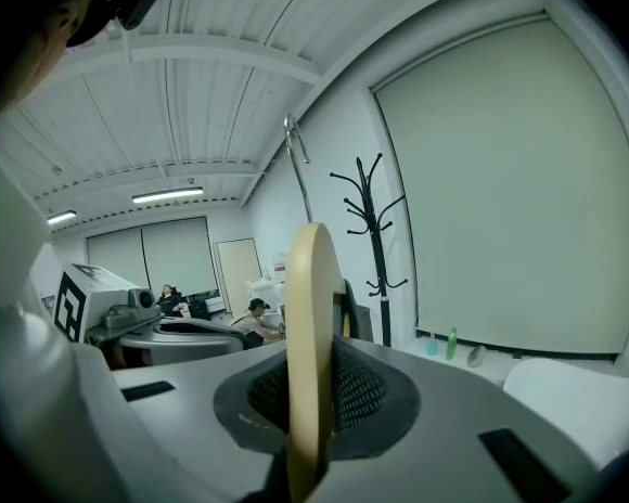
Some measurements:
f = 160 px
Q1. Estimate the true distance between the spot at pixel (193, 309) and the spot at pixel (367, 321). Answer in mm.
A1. About 3992 mm

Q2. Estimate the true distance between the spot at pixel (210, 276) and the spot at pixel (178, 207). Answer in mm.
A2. About 1968 mm

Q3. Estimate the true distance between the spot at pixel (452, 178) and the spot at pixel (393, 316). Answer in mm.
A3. About 1036 mm

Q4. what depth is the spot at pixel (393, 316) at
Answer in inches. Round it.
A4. About 44 in

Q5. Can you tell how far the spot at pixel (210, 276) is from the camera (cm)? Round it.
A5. About 383 cm

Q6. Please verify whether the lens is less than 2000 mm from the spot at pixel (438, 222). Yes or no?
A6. Yes

